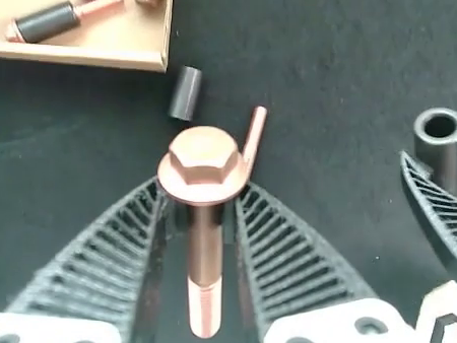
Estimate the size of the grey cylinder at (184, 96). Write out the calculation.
Real size ≈ 3.5 cm
Endpoints: (179, 119), (192, 68)
Apparent size = √((192 - 179)² + (119 - 68)²) = 53 px
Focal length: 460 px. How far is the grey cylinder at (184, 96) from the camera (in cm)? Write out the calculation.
Distance = focal length × real size / apparent size = 460 × 3.5 / 53 = 30.4 cm
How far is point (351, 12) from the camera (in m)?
0.327
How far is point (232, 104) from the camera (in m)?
0.312
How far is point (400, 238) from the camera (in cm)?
31.7
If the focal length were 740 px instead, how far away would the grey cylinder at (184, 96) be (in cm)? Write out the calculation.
Distance = focal length × real size / apparent size = 740 × 3.5 / 53 = 48.9 cm
